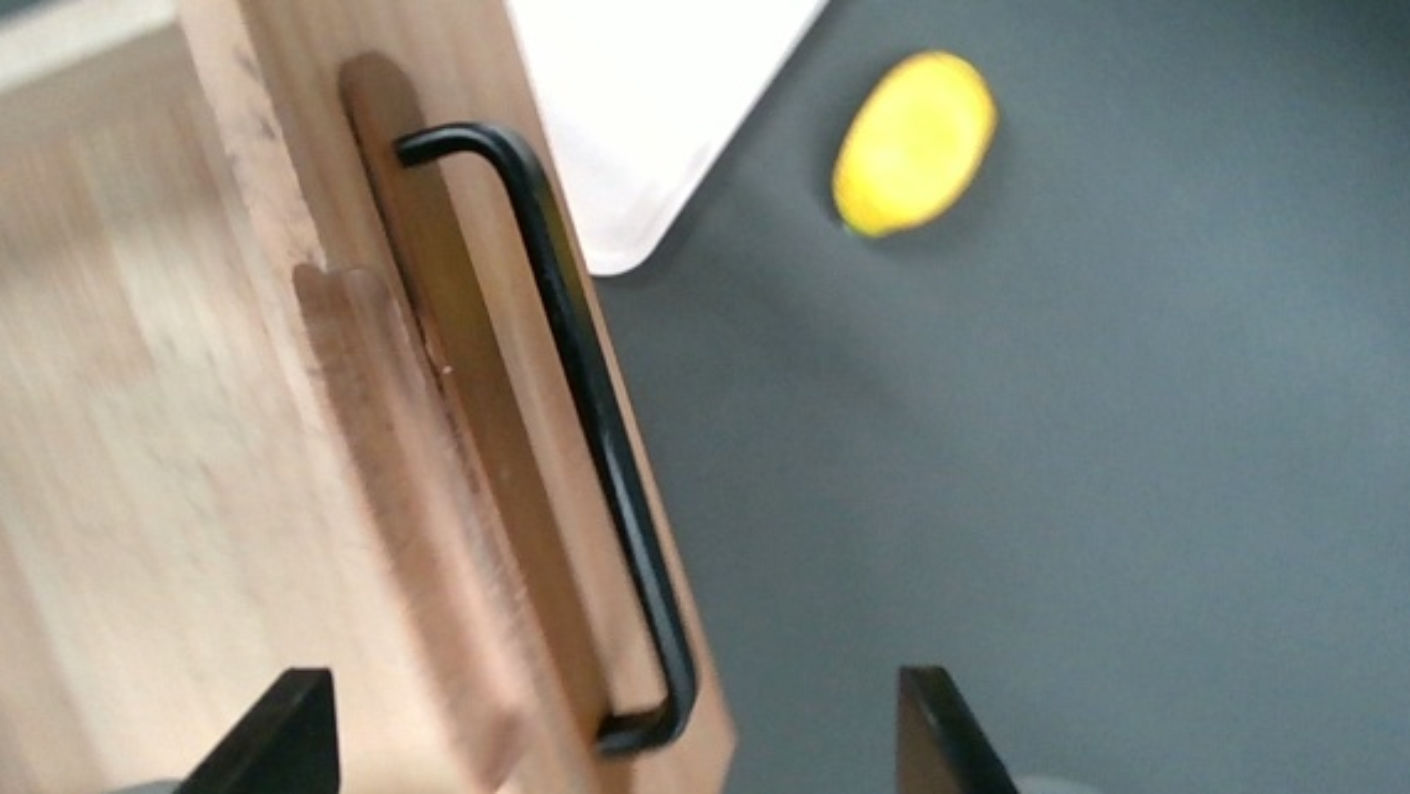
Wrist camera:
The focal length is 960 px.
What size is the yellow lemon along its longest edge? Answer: 8.3 centimetres
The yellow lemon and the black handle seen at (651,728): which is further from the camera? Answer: The yellow lemon
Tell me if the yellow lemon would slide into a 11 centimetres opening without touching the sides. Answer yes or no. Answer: Yes
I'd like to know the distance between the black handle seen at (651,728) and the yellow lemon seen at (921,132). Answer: 27.3 centimetres
